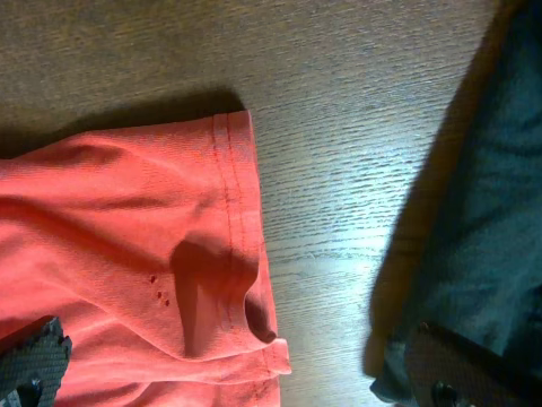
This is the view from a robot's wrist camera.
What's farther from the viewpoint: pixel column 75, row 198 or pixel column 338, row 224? Pixel column 338, row 224
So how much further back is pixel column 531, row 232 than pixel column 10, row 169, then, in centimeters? 2.7 cm
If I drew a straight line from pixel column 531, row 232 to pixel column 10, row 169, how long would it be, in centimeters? 22.5 cm
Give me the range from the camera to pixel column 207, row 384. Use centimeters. 23.2 cm
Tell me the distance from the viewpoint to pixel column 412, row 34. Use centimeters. 14.8 cm
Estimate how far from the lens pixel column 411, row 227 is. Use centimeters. 19.8 cm
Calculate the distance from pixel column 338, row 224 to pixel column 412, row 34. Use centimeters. 9.1 cm
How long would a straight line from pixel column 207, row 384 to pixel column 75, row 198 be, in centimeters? 14.8 cm
